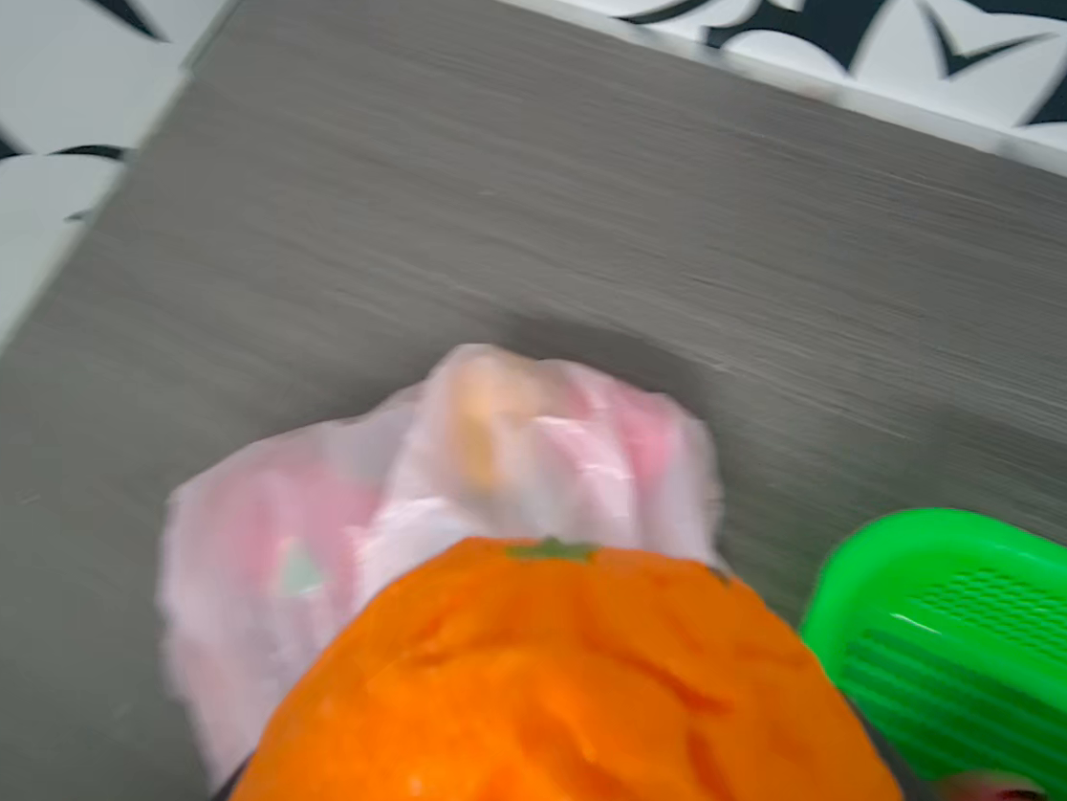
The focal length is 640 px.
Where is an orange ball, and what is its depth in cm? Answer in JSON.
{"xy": [565, 733], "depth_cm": 6.2}
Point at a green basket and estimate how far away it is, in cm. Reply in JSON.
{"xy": [1011, 657], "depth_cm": 34.1}
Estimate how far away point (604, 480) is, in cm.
31.7
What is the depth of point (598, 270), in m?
0.447
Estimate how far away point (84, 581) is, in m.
0.401
